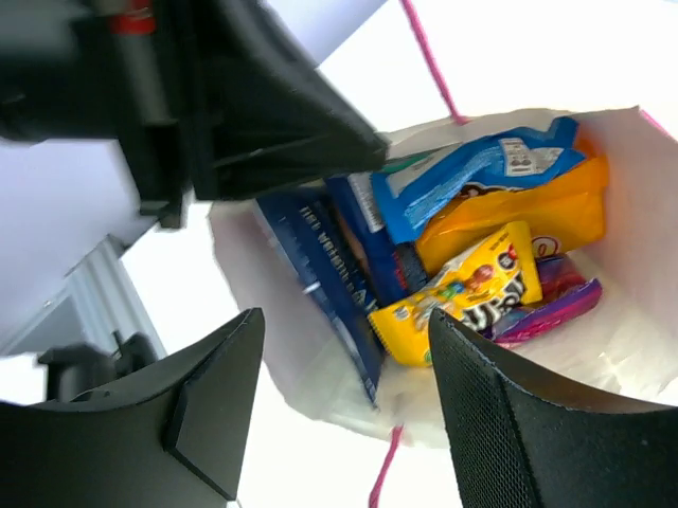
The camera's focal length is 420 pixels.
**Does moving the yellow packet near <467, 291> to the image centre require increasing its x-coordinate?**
no

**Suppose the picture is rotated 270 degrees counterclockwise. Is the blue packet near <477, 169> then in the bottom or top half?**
bottom

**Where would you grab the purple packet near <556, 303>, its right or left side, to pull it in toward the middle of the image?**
left

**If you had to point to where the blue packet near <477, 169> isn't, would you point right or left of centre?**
left

